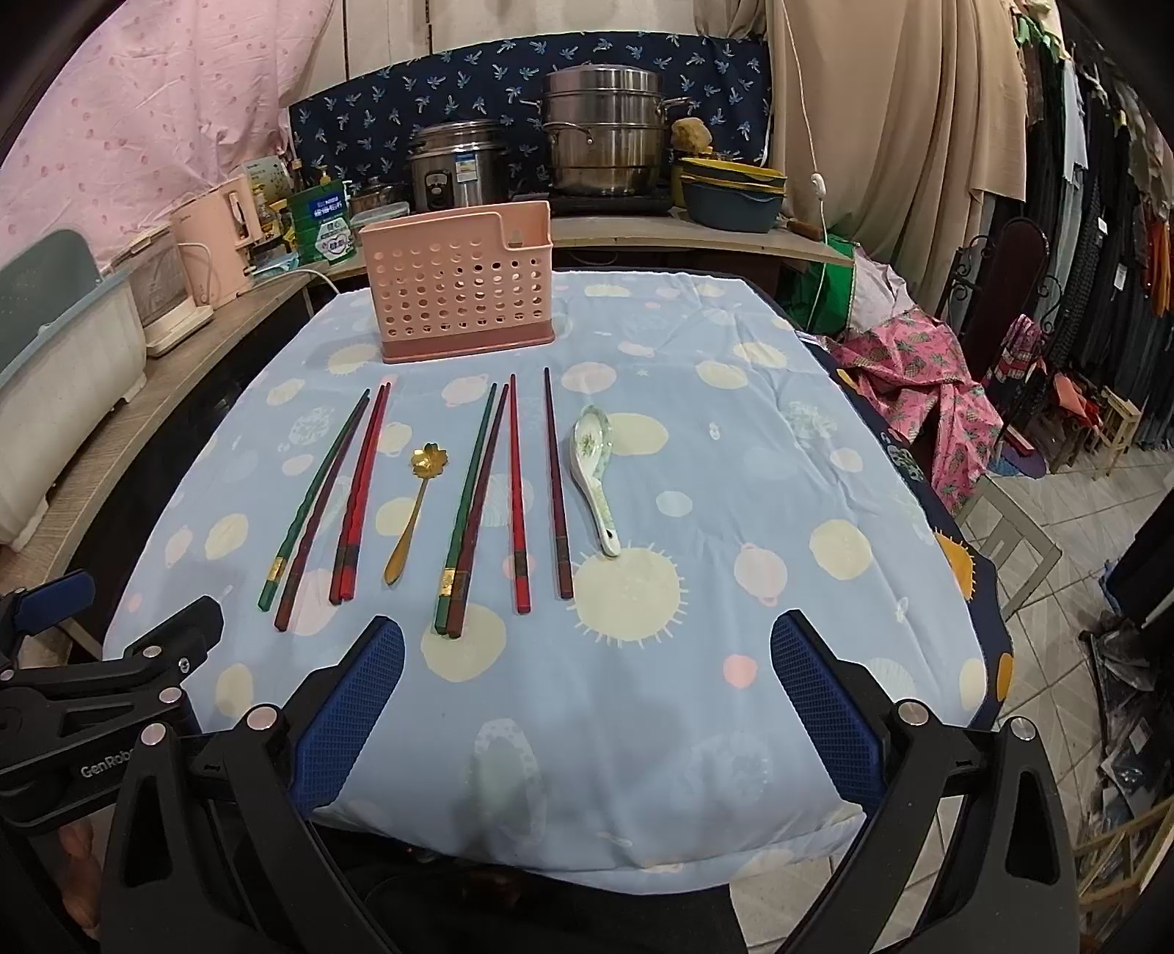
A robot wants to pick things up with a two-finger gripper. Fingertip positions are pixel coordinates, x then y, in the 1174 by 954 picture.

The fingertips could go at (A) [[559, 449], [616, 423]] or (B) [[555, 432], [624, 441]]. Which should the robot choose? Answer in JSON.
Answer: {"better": "B", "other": "slips"}

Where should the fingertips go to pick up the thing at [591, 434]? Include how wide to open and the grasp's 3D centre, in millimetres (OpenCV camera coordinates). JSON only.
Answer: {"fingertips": [[540, 443], [621, 472]], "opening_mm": 64, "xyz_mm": [-8, -25, 318]}

